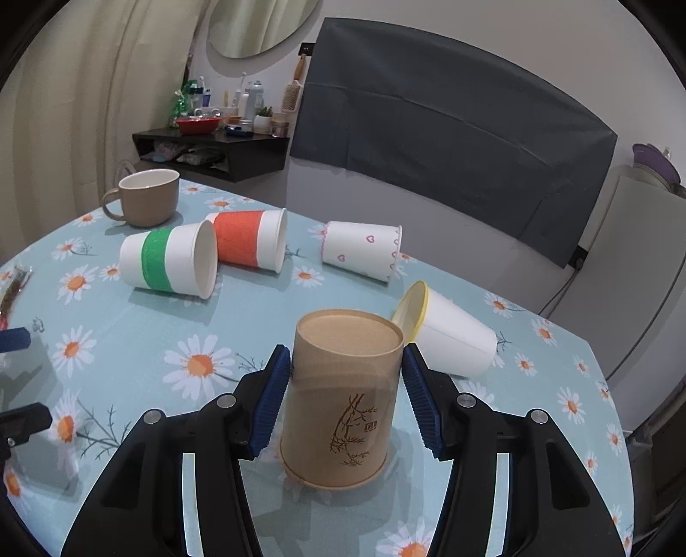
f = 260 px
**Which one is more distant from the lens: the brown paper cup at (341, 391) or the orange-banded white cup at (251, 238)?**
The orange-banded white cup, it's more distant.

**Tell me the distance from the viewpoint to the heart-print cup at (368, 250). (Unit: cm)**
I'd estimate 30.5 cm.

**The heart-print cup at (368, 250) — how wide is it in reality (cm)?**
6.1 cm or so.

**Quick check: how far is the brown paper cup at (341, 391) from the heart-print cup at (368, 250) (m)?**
Estimated: 0.222 m.

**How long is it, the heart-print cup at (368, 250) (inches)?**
3.6 in end to end.

